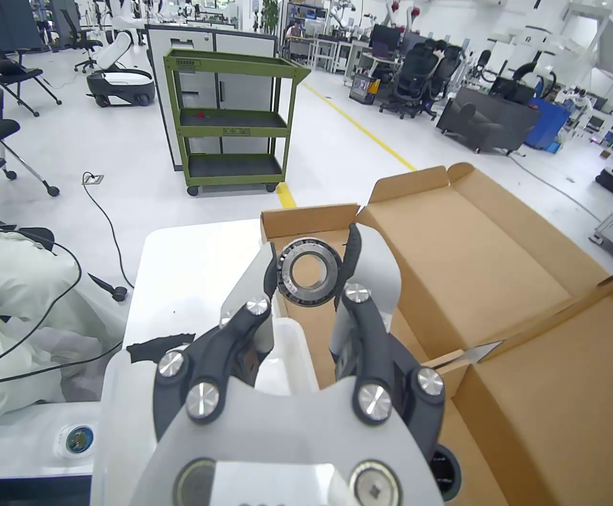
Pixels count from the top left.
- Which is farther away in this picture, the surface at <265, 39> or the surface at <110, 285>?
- the surface at <265, 39>
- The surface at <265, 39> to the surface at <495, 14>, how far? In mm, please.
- 5295 mm
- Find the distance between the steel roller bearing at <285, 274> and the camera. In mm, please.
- 116 mm
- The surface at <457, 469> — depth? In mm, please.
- 194 mm
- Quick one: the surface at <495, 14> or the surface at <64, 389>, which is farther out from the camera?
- the surface at <495, 14>
